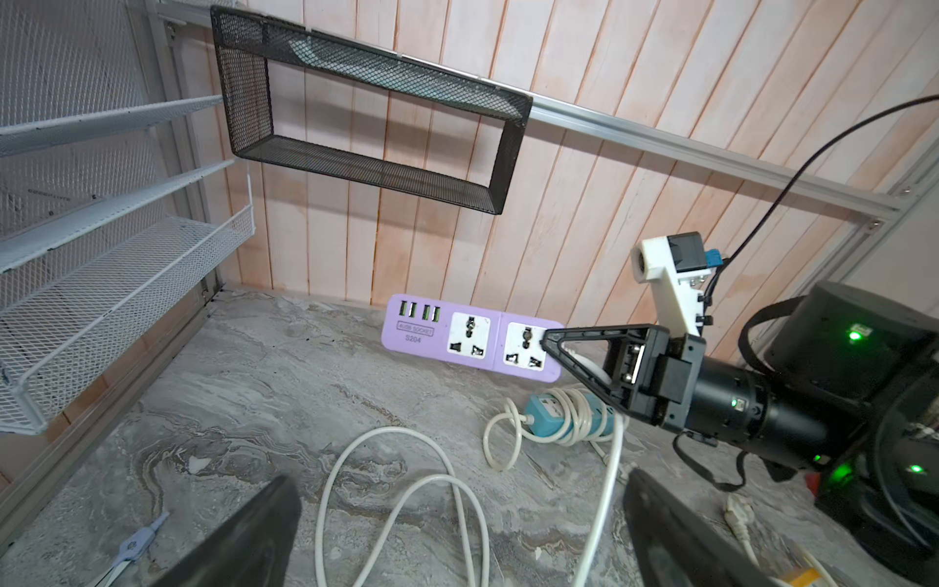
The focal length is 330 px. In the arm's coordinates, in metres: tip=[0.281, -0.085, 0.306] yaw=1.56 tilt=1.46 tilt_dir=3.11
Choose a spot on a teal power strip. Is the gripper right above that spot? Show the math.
Teal power strip: pixel (553, 414)
Spot straight below the gripper: below the image
Error right in the image ~ 0.175 m
Error up in the image ~ 0.238 m
Image right, in the arm's axes = (cos(yaw), sin(yaw)) = (cos(1.56), sin(1.56)) = (0.011, 1.000)
Image up, in the arm's axes = (-sin(yaw), cos(yaw)) = (-1.000, 0.011)
Move = error right * image right + error up * image up = 0.175 * (0.011, 1.000) + 0.238 * (-1.000, 0.011) = (-0.236, 0.178) m
Target = tip + move = (0.281, -0.085) + (-0.236, 0.178) = (0.045, 0.093) m
Length of the move = sqrt((-0.236)**2 + 0.178**2) = 0.296 m
Lined up (within 0.02 m)? 0.296 >= 0.02, so no
